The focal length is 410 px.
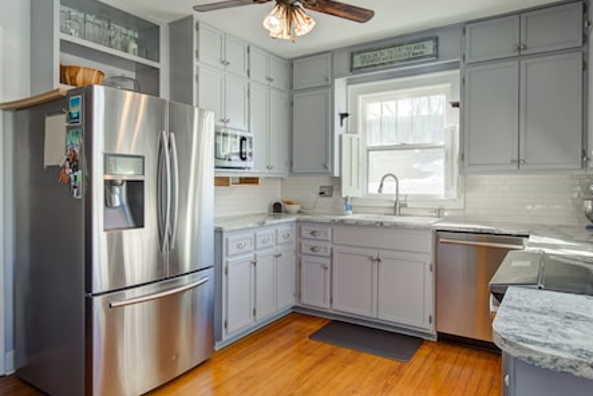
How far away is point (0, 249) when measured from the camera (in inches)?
101

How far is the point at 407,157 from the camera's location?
4.04m

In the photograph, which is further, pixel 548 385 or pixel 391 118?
pixel 391 118

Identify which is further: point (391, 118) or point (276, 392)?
point (391, 118)

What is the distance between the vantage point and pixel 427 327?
3350mm

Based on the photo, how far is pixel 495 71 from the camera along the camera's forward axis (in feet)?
10.8

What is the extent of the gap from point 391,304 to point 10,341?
276cm

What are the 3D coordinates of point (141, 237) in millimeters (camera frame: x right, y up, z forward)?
(-895, -225, 2351)

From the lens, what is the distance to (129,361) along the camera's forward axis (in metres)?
2.33

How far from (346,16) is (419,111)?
1843mm

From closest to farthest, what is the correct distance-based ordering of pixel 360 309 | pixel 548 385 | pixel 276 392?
1. pixel 548 385
2. pixel 276 392
3. pixel 360 309

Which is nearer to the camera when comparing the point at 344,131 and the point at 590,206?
the point at 590,206

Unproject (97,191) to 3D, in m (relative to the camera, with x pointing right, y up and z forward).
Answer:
(-1.05, 0.03, 2.12)

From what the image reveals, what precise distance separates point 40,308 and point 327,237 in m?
2.25

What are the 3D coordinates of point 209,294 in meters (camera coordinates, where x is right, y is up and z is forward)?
(-0.60, -0.66, 2.85)

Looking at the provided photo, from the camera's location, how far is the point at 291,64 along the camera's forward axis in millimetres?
4303

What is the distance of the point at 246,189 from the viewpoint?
4226 millimetres

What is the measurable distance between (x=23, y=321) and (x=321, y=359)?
1976 mm

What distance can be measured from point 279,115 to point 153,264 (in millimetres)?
2241

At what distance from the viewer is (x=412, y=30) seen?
3562 millimetres

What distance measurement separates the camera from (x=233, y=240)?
317 centimetres

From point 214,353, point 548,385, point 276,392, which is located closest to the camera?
point 548,385

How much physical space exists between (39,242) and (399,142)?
3.15 m
